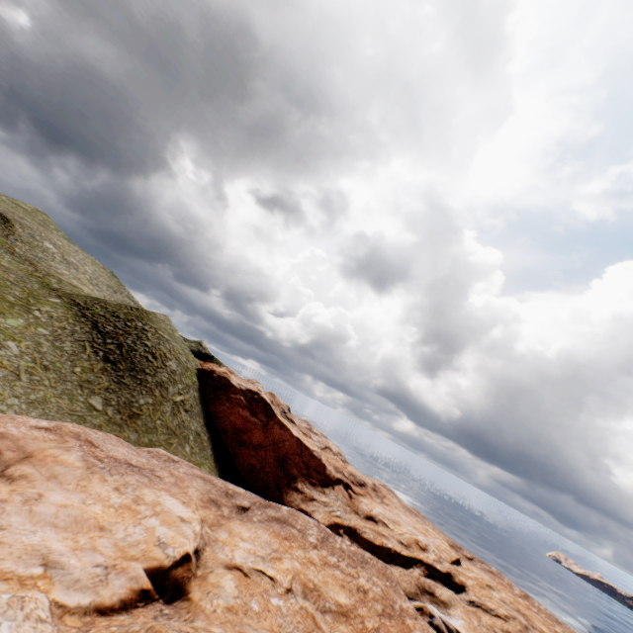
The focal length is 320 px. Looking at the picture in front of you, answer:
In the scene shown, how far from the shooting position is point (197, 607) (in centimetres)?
1558

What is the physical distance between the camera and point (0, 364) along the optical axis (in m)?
23.1

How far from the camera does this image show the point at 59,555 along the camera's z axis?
44.6 ft

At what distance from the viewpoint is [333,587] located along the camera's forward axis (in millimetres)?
22531

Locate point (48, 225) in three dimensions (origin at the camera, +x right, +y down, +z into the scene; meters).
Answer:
(-65.41, -22.37, 77.38)

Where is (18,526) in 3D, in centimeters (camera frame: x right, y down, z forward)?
(-1318, 929, 1399)

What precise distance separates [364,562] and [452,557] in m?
28.8

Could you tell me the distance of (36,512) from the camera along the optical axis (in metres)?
15.0

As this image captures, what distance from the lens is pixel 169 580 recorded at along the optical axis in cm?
1579

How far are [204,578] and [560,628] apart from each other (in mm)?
61359

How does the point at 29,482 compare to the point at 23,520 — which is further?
the point at 29,482

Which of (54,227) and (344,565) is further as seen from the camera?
(54,227)

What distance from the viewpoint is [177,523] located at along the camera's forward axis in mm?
19234

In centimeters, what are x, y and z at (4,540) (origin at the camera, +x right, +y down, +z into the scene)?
(-1291, 927, 1309)

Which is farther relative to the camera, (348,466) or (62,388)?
(348,466)

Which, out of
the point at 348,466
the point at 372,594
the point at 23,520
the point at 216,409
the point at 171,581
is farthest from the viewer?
the point at 348,466

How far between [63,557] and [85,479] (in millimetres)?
5743

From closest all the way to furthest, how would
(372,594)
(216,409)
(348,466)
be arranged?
(372,594)
(216,409)
(348,466)

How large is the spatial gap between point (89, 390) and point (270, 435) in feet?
70.3

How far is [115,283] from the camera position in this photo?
6944 cm

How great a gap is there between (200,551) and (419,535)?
128 feet

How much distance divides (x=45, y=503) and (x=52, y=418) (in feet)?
31.0

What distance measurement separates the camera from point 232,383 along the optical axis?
43750mm
